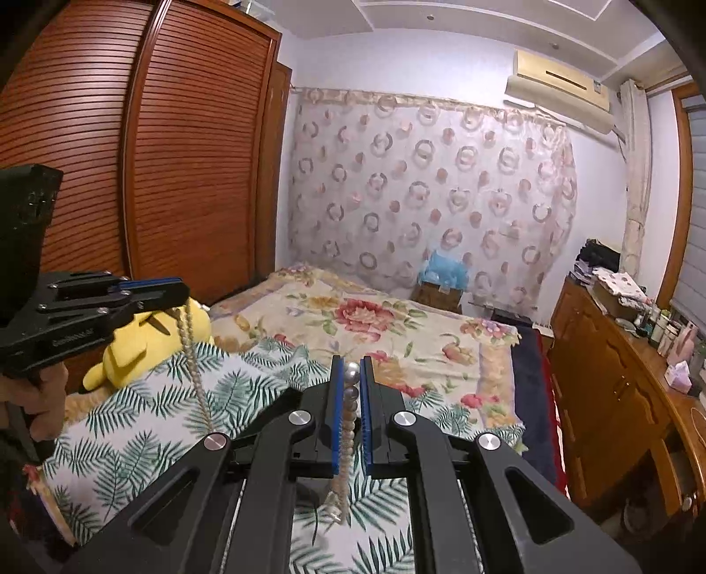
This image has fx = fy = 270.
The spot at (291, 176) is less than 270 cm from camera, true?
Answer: Yes
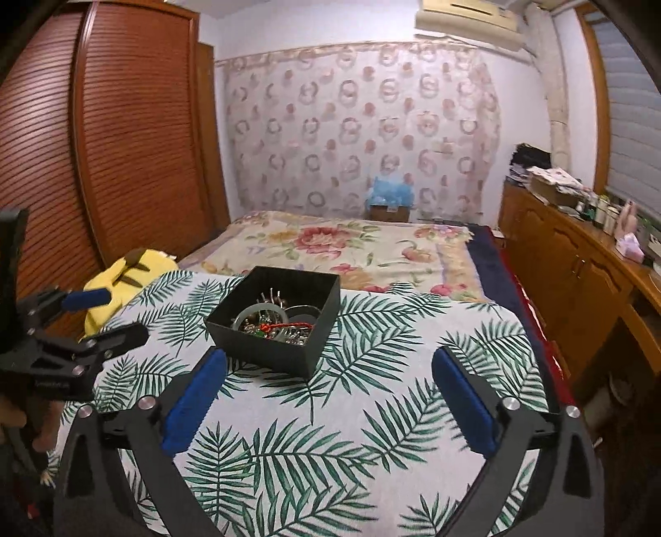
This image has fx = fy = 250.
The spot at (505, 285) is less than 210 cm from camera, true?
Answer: Yes
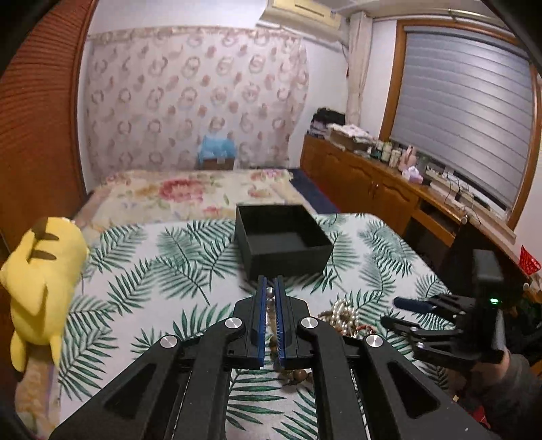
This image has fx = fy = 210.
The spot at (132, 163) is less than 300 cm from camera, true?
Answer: Yes
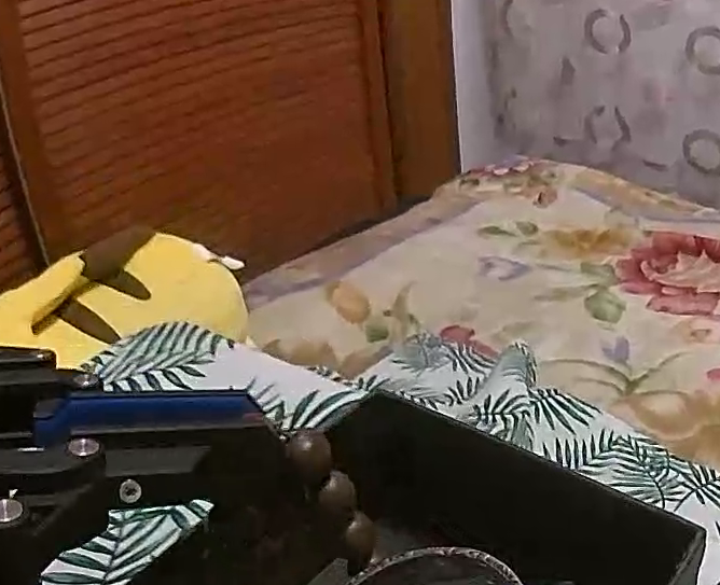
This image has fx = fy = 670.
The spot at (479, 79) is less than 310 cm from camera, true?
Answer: Yes
